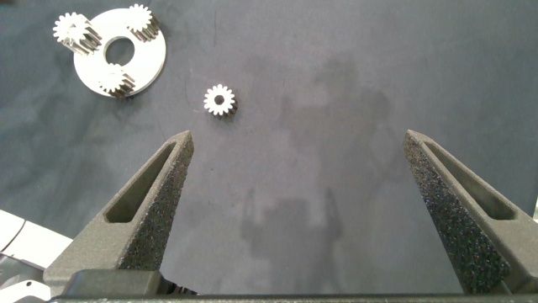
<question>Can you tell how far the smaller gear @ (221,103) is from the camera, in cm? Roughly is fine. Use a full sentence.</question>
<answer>The z-distance from the camera to the smaller gear @ (221,103) is 38 centimetres.</answer>
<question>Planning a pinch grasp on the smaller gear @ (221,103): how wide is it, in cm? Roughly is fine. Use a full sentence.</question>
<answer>To grasp the smaller gear @ (221,103), the gripper must open about 4 centimetres.</answer>
